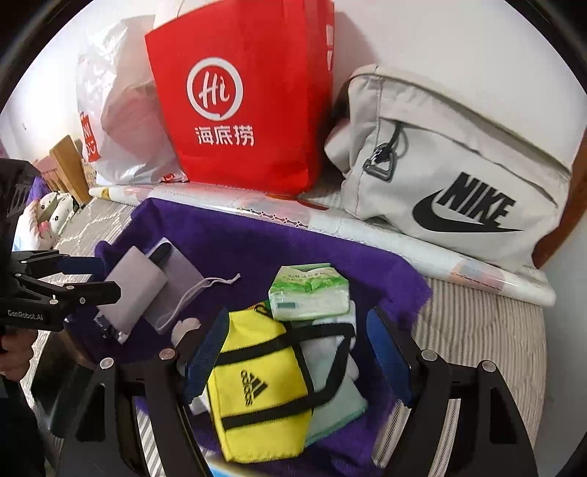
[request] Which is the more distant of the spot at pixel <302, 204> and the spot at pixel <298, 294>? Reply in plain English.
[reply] Out of the spot at pixel <302, 204> and the spot at pixel <298, 294>, the one further from the camera is the spot at pixel <302, 204>.
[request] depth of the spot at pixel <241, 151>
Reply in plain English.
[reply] As far as I can tell, the spot at pixel <241, 151> is 26.6 cm from the camera.
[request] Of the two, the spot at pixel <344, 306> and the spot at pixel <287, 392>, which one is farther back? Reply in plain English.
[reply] In this photo, of the spot at pixel <344, 306> and the spot at pixel <287, 392>, the more distant one is the spot at pixel <344, 306>.
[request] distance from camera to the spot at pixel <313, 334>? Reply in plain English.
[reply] The depth of the spot at pixel <313, 334> is 13.9 cm.
